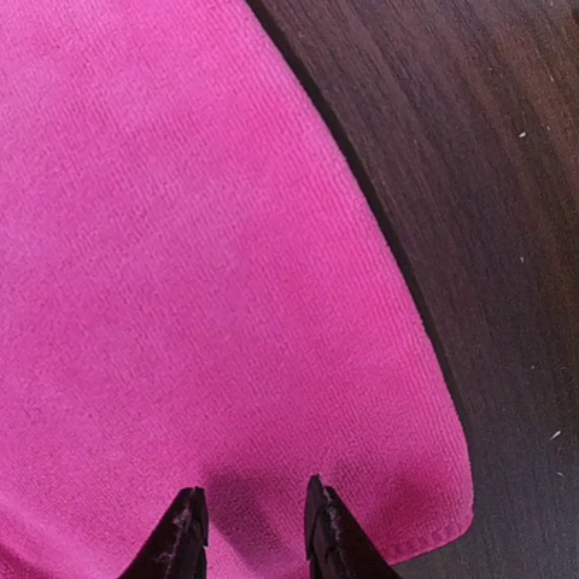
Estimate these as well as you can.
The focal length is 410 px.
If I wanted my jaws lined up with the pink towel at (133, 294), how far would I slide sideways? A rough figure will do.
Roughly 0.03 meters to the left for the pink towel at (133, 294).
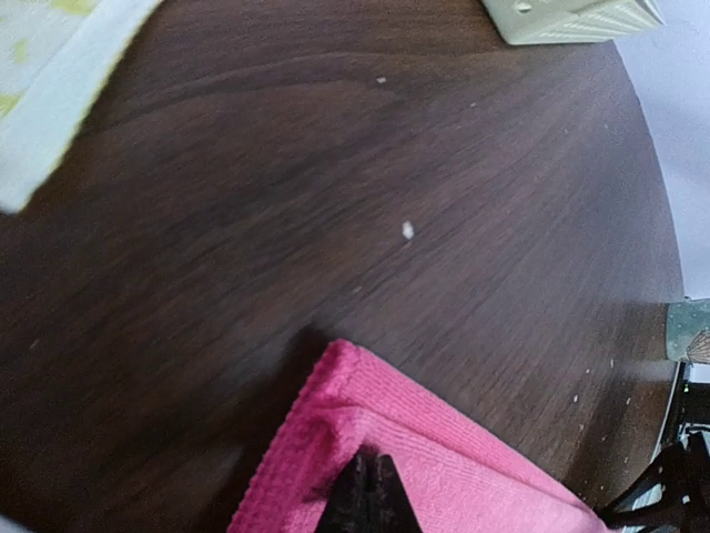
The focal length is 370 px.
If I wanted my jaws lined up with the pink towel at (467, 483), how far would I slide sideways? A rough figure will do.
Roughly 0.04 meters to the right for the pink towel at (467, 483).
